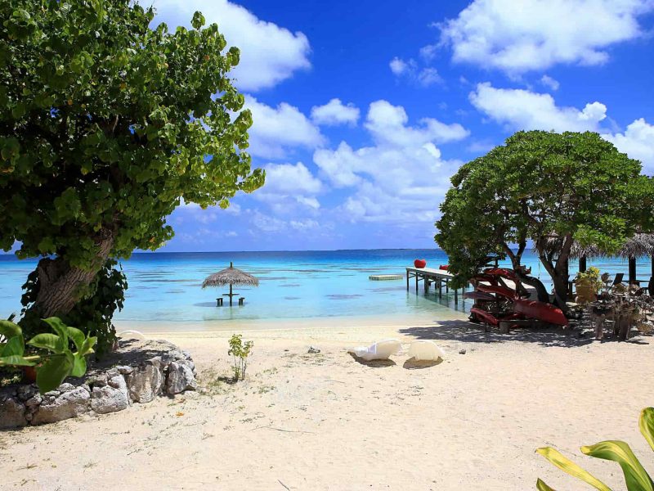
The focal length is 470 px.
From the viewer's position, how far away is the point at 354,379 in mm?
7824

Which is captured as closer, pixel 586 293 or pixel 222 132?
pixel 222 132

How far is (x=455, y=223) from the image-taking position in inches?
526

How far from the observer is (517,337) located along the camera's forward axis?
37.8 ft

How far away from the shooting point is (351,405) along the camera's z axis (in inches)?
257

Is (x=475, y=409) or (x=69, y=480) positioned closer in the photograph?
(x=69, y=480)

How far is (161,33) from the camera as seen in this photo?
21.6 ft

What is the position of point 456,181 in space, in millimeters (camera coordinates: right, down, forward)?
(4139, -2050, 15102)

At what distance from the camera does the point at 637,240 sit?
62.7 feet

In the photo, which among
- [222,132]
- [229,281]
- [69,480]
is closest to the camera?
[69,480]

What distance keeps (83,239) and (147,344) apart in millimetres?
2652

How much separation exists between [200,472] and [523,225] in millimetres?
10180

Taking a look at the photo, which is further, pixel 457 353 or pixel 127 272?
pixel 127 272

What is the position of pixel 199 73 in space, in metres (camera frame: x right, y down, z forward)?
(-1.70, -2.31, 6.34)

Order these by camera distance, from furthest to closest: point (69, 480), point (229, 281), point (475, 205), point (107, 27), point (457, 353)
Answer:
1. point (229, 281)
2. point (475, 205)
3. point (457, 353)
4. point (107, 27)
5. point (69, 480)

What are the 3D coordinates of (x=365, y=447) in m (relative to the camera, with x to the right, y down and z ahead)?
(0.41, 2.18, 5.12)

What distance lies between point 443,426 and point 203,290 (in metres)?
27.0

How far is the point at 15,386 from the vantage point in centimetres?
587

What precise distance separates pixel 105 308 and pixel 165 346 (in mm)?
1218

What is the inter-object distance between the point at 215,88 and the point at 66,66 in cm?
204

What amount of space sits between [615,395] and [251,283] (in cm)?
1723

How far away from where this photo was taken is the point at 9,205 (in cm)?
561

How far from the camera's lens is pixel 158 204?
247 inches
